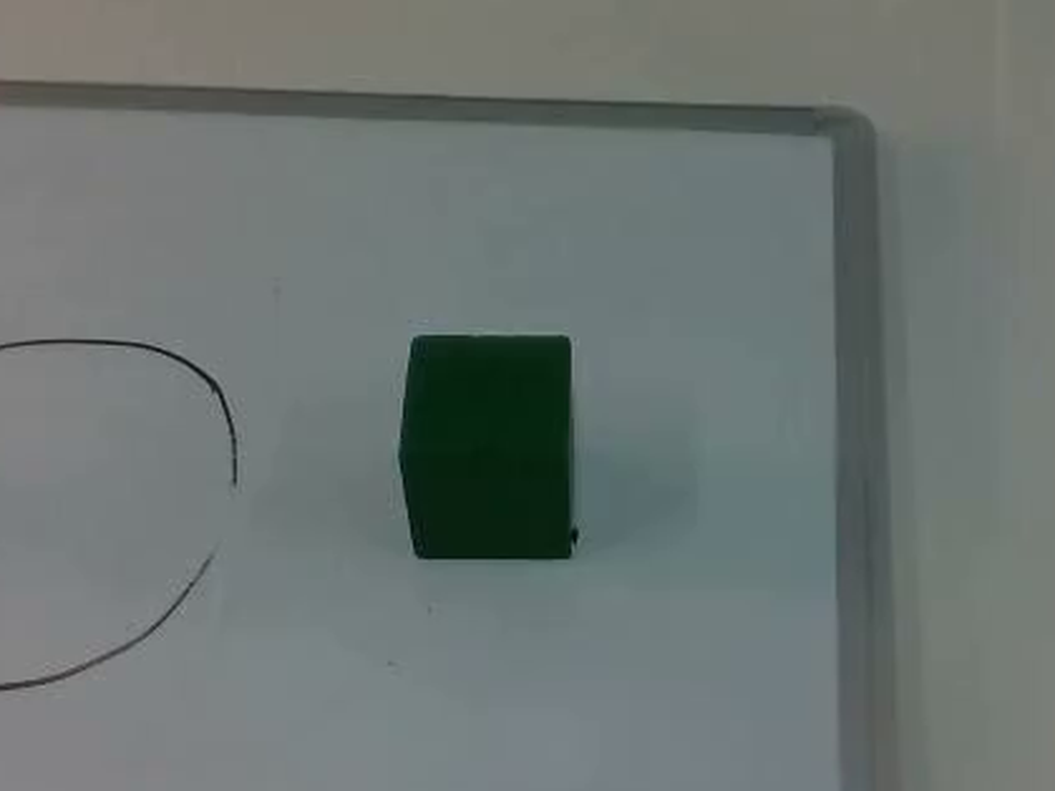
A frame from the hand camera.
will need to grip the green cube at x=484, y=452, how wide is it
Use inches. Tell me briefly.
Answer: The green cube at x=484, y=452: about 1.9 inches.
